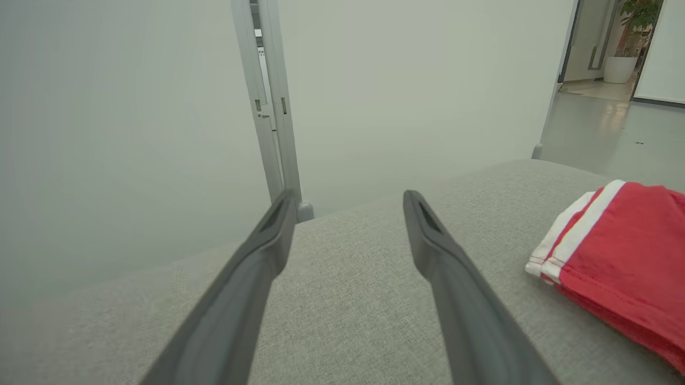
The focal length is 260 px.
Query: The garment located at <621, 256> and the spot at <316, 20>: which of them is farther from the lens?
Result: the spot at <316, 20>
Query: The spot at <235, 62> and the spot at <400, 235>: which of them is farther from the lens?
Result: the spot at <235, 62>
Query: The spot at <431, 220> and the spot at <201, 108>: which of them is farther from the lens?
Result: the spot at <201, 108>
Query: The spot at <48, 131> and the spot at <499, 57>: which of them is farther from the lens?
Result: the spot at <499, 57>
